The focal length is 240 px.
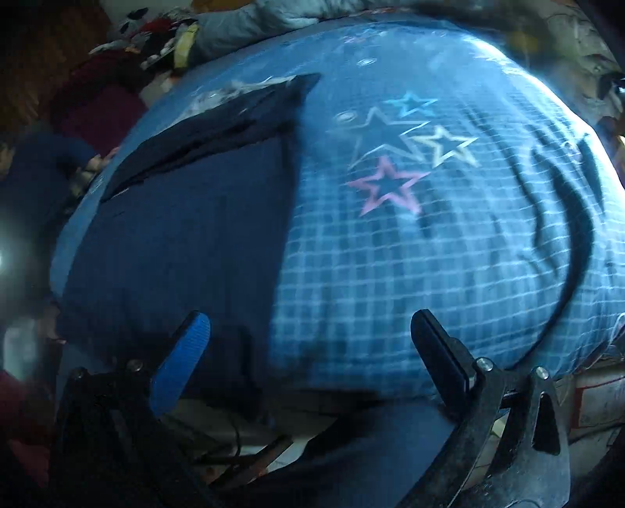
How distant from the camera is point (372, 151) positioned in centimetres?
21.5

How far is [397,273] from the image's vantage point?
15.5 centimetres

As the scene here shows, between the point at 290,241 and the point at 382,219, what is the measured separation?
7.5cm

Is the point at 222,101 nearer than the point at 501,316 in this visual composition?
No

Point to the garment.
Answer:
(184,233)

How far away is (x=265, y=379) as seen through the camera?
0.539ft

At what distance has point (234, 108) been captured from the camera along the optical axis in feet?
1.135

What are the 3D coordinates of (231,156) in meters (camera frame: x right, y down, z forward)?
(-0.098, -0.123, 0.281)

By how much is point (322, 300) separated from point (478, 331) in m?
0.109

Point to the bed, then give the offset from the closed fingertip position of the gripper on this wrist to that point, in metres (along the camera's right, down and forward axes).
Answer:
(430, 274), offset (0.079, -0.023, 0.017)

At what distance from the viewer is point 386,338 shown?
0.142 metres

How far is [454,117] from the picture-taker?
209 mm

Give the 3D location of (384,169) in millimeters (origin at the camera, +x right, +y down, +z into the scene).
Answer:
(68, -74, 200)

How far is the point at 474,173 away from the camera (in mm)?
165

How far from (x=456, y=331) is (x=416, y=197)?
0.105m

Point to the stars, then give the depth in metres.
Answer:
(388, 172), 0.197 metres

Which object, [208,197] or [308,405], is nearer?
[308,405]

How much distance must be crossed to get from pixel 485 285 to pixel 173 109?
91.0cm

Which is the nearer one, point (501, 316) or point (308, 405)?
point (501, 316)

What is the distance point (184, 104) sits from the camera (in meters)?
0.604
